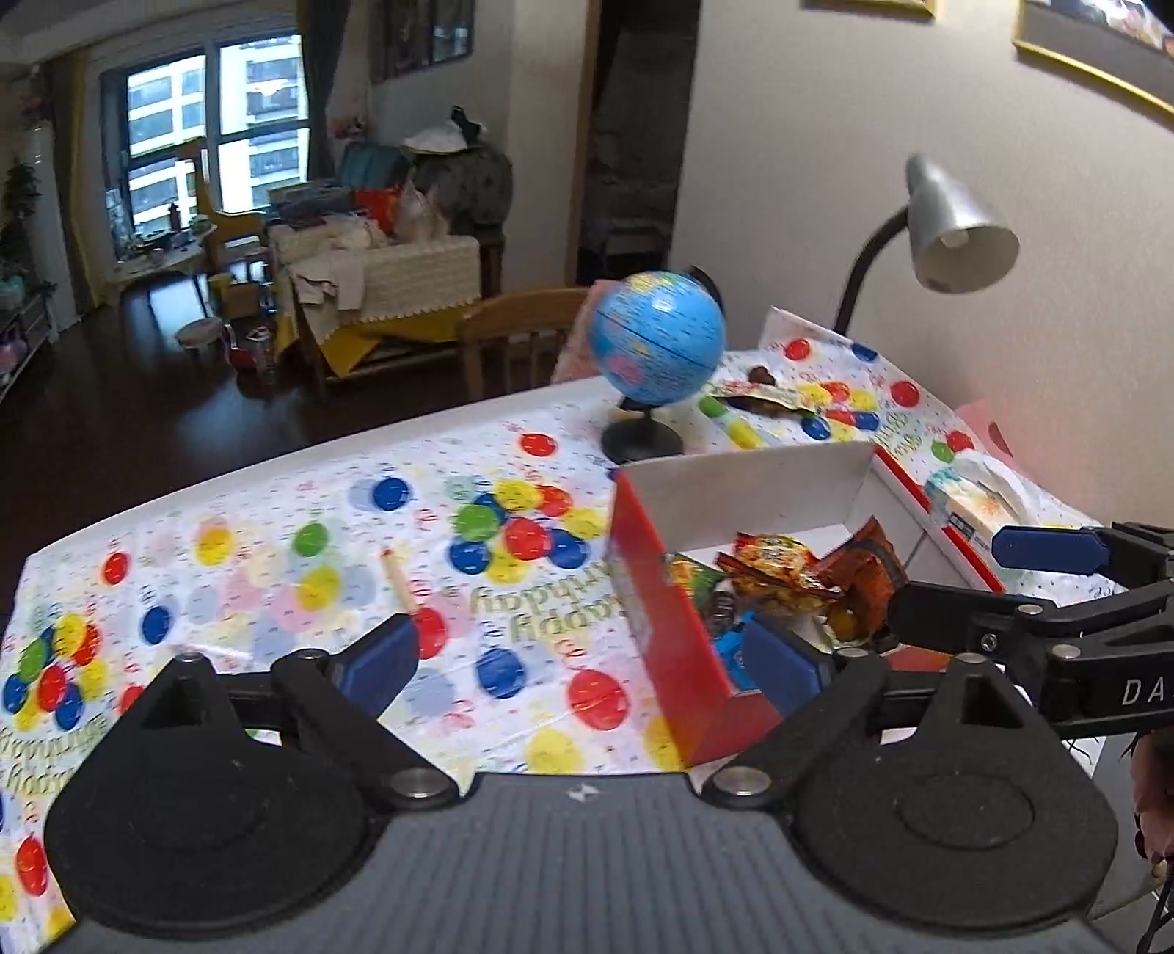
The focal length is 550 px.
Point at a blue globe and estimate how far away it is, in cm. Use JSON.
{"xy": [658, 332], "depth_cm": 49.4}
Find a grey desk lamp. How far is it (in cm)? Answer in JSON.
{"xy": [939, 227], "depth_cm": 43.8}
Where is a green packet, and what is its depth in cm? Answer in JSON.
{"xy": [706, 581], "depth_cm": 46.7}
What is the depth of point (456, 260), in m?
1.887
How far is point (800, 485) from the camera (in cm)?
50.2
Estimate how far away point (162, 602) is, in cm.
39.7
